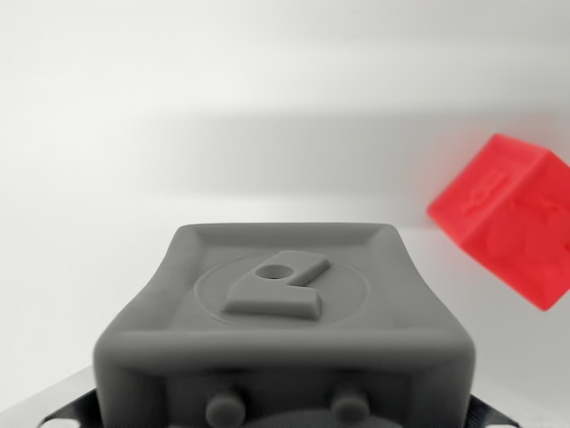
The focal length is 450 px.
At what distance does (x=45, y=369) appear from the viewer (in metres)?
0.28

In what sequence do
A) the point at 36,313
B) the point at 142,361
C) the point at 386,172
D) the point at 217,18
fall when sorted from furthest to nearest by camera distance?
the point at 36,313 → the point at 386,172 → the point at 217,18 → the point at 142,361

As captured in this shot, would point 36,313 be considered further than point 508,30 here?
Yes

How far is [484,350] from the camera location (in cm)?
27.4

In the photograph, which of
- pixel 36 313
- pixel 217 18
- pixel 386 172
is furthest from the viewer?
pixel 36 313

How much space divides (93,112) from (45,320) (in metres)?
0.13

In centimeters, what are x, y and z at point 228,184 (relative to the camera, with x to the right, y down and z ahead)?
(-3.5, -1.7, 24.6)

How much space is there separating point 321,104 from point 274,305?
0.17 meters

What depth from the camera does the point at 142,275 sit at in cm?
26.2

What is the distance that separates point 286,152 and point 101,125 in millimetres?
98

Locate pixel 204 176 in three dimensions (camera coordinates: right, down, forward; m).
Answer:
(-0.048, -0.021, 0.245)

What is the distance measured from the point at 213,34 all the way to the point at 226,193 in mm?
81

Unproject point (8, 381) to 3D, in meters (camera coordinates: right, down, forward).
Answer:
(-0.177, 0.104, 0.283)

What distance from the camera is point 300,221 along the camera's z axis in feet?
0.83

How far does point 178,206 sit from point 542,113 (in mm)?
199

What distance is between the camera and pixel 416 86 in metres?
0.23

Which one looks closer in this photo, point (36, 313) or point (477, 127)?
point (477, 127)

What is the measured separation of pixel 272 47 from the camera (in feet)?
0.74

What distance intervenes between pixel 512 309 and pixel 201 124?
207 millimetres

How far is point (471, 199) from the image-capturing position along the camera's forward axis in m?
0.22

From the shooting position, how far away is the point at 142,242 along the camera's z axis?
25.6 cm

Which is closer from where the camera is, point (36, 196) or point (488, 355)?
point (36, 196)

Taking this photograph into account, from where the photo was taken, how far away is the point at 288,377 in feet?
0.23
